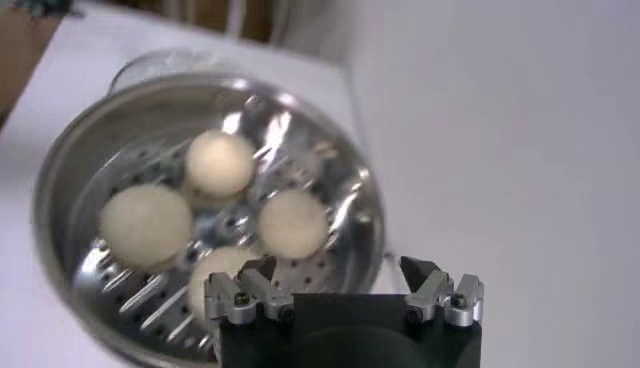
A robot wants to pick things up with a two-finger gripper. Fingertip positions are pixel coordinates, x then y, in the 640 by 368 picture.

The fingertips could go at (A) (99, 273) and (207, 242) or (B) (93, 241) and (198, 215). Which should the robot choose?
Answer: B

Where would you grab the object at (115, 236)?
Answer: [[91, 238], [200, 218]]

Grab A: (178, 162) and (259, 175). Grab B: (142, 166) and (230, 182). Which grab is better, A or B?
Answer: A

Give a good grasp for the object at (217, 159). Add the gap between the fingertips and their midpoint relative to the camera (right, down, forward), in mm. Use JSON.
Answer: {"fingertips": [[177, 160], [260, 174]], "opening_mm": 90, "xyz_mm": [-116, -20, 367]}

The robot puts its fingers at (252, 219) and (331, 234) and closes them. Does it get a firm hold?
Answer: Yes

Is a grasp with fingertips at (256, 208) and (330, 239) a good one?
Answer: Yes

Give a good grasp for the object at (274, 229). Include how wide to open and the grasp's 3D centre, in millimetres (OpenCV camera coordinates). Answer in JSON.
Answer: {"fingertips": [[257, 205], [327, 248]], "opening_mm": 90, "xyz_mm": [-34, 46, 358]}

